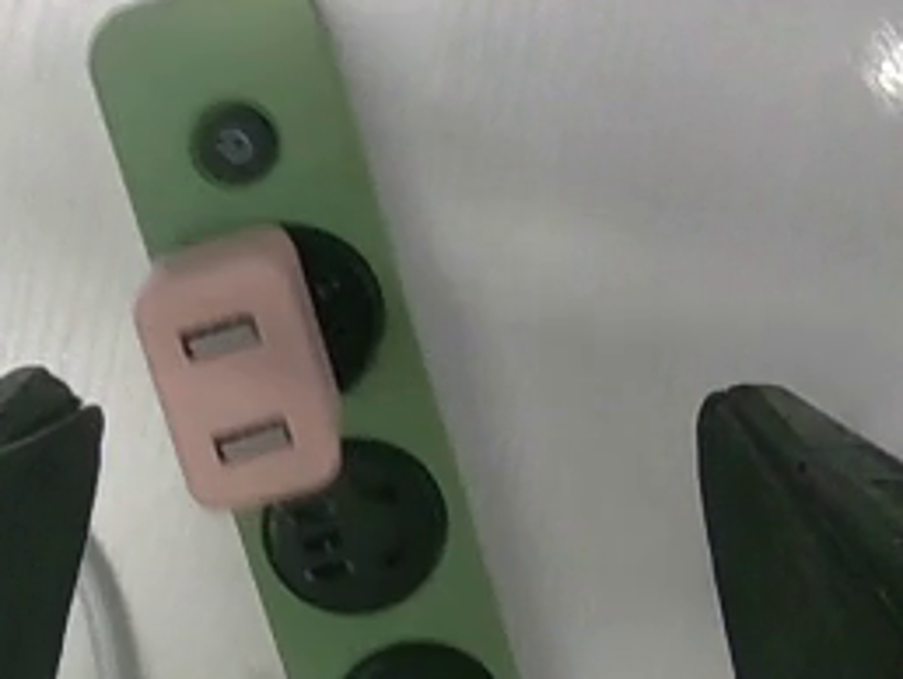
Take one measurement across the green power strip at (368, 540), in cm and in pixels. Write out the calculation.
Real size ≈ 4.4 cm
Opposite edges: (258, 575), (466, 511)
Size in the image = √((466 − 258)² + (575 − 511)²) = 218 px
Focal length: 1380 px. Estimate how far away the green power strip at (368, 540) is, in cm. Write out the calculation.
Distance = focal length × real size / size in the image = 1380 × 4.4 / 218 = 27.9 cm
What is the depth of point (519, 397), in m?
0.302
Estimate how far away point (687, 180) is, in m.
0.299
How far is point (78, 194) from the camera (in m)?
0.290
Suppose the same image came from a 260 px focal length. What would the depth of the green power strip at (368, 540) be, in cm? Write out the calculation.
Distance = focal length × real size / size in the image = 260 × 4.4 / 218 = 5.2 cm
